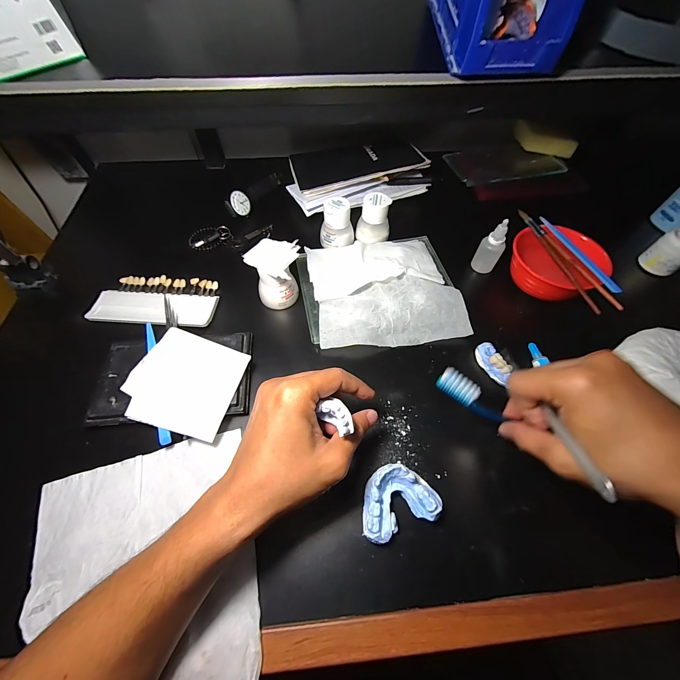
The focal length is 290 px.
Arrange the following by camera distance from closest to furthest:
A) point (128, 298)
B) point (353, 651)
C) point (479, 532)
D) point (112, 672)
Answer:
point (112, 672), point (353, 651), point (479, 532), point (128, 298)

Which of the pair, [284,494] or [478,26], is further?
[478,26]

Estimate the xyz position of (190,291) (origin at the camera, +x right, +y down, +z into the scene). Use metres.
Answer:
(-0.198, -0.064, 0.389)

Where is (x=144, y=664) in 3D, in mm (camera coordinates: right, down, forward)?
(-118, 196, 177)

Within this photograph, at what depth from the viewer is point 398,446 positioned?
0.956 feet

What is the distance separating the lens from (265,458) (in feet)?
0.646

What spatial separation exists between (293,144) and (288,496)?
57.6 cm

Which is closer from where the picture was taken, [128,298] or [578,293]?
[578,293]

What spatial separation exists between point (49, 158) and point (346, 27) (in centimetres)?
51.6

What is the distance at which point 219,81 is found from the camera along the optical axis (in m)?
0.316

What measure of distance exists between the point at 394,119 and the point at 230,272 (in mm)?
387

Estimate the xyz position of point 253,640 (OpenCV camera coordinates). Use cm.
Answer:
(-6.2, 21.8, 21.2)

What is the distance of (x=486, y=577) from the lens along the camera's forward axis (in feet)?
0.776

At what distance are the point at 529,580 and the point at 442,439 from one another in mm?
122

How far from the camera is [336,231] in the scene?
1.356 feet

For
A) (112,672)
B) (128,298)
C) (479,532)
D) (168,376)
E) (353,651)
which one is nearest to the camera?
(112,672)

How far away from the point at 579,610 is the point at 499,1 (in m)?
0.547

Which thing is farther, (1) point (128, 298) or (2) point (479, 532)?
(1) point (128, 298)

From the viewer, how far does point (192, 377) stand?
30.4 centimetres

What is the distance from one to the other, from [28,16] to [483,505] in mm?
621

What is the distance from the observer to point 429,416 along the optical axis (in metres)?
0.307

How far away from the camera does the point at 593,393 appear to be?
18.9cm

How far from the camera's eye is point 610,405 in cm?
18.3
